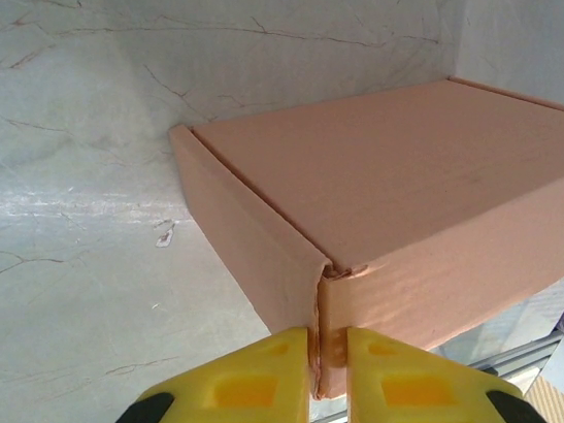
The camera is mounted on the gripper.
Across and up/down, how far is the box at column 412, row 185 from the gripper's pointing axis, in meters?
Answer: Right by 0.023 m, up by 0.027 m.
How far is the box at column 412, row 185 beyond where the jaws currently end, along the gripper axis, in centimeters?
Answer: Around 3.2 cm.
